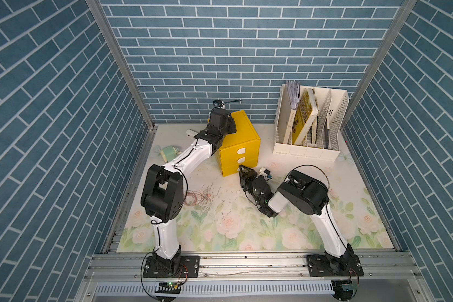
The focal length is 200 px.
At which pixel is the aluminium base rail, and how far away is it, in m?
(107, 277), 0.734 m
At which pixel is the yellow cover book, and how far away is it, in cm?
(306, 111), 97.9 cm
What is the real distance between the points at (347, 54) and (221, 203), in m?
0.904
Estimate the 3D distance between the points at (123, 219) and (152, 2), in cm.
90.9
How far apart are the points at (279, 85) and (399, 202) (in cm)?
74.6
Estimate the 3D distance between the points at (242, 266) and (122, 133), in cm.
80.3
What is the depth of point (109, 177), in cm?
87.5
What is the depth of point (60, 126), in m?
0.634
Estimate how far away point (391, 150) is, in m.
0.879
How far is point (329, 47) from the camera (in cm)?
91.6
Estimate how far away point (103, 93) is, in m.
0.834
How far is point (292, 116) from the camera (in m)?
0.884
